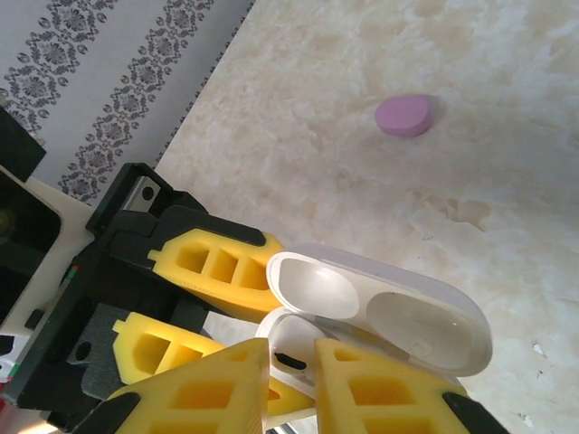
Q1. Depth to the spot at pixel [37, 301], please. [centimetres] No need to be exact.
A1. Estimated at 12 cm.

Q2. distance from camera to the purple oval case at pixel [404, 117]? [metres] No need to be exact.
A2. It's 0.38 m away.

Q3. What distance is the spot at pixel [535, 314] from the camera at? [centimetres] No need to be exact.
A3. The depth is 29 cm.

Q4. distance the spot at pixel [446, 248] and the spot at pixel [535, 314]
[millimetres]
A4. Looks like 88 mm.

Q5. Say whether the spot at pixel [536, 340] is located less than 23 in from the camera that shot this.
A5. yes

